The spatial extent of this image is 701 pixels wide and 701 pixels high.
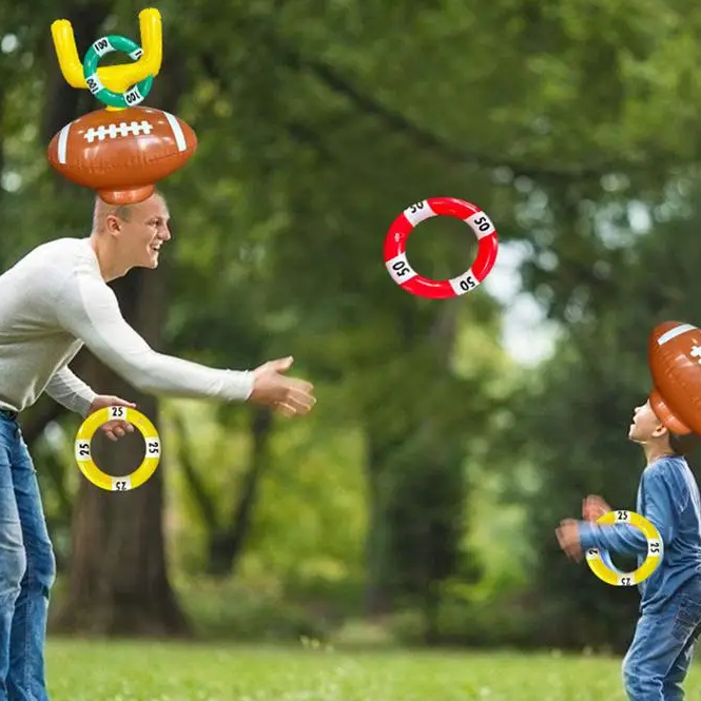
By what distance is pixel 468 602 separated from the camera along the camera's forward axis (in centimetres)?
4459

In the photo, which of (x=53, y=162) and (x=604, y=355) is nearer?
(x=53, y=162)

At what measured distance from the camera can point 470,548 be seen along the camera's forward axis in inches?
1923

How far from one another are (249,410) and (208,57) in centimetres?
2995

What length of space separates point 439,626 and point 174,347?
931 centimetres

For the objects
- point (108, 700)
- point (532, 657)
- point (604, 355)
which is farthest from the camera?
point (604, 355)

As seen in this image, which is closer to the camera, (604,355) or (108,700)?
(108,700)

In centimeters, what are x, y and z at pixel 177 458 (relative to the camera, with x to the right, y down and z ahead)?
(-434, 270, 7301)

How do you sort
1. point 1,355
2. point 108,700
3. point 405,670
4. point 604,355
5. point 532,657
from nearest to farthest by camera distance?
point 1,355
point 108,700
point 405,670
point 532,657
point 604,355

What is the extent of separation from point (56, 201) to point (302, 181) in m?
6.55

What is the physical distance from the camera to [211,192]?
3904cm

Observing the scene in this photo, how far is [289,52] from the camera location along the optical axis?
3149 centimetres

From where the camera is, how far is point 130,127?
11.3 m

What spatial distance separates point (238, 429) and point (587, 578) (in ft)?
95.1

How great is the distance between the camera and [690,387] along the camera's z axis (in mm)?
10813

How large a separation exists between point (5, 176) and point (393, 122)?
277 inches

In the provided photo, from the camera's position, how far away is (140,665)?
971 inches

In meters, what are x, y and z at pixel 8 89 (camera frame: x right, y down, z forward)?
(-3.50, -2.68, 29.77)

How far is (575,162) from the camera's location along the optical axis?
38.4 m

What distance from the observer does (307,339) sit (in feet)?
154

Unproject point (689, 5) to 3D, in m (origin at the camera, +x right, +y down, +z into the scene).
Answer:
(3.93, -3.99, 33.66)

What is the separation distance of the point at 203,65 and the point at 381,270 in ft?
20.0

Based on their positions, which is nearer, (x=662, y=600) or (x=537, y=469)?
(x=662, y=600)
